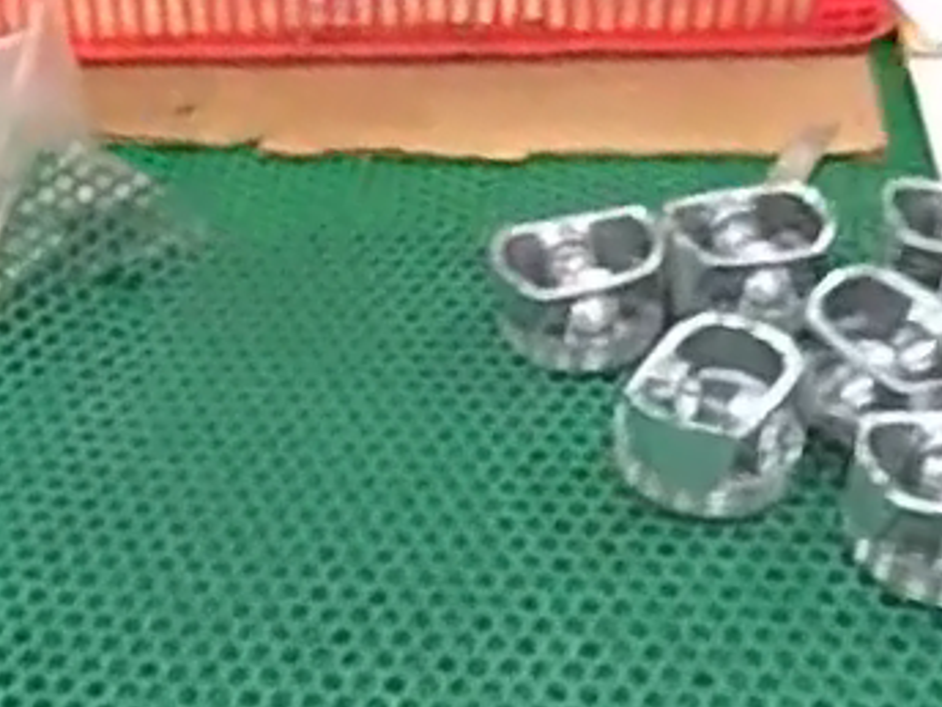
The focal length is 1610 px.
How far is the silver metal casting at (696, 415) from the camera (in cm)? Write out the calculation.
Edge pixels: (708, 312), (708, 519)
Real span ≈ 8.6 cm
Span in pixels = 519 - 312 = 207 px
Depth = focal length * real span / span in pixels = 1610 * 8.6 / 207 = 66.9 cm
